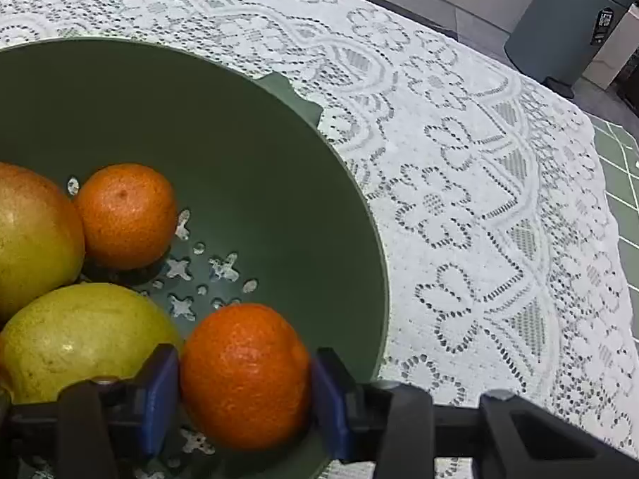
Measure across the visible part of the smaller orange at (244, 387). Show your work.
Real span ≈ 4.2 cm
Opposite edges: (242, 450), (247, 302)
Span in the image = √((247 - 242)² + (450 - 302)²) = 148 px
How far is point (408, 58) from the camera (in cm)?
41.7
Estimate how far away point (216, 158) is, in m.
0.235
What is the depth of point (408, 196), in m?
0.318
